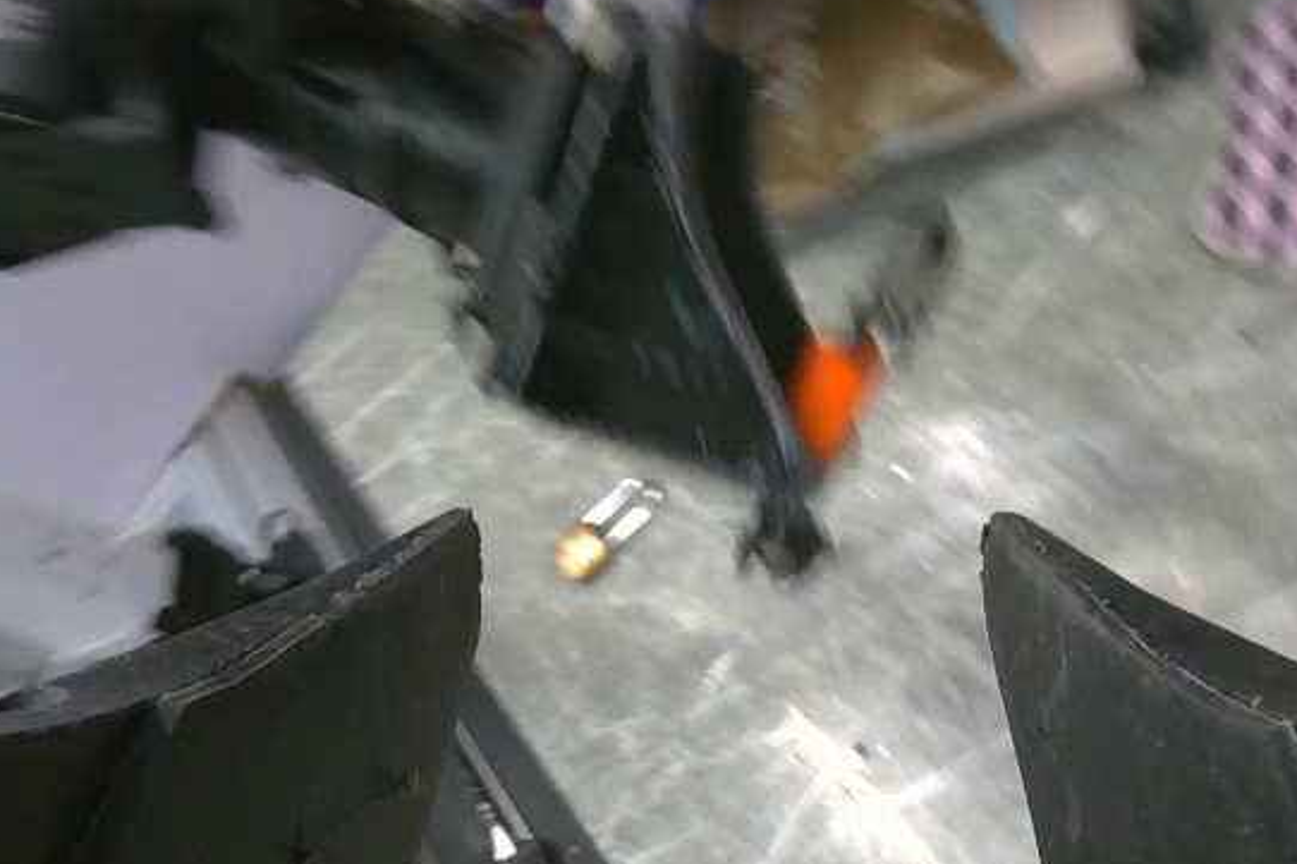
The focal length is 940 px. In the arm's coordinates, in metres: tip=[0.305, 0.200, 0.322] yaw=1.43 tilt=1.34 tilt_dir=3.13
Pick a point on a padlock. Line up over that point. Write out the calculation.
Padlock: pixel (628, 510)
Going straight down, the gripper lands at: (1104, 733)
Error right in the image ≈ -0.257 m
Error up in the image ≈ 0.138 m
Image right, in the arm's axes = (cos(yaw), sin(yaw)) = (cos(1.43), sin(1.43)) = (0.140, 0.990)
Image up, in the arm's axes = (-sin(yaw), cos(yaw)) = (-0.990, 0.140)
Move = error right · image right + error up · image up = -0.257 · (0.140, 0.990) + 0.138 · (-0.990, 0.140) = (-0.173, -0.235) m
Goal = tip + move = (0.305, 0.200) + (-0.173, -0.235) = (0.132, -0.035) m
Length of the move = √((-0.173)² + (-0.235)²) = 0.292 m
Lined up before moving (within 0.02 m)? 0.292 ≥ 0.02, so no
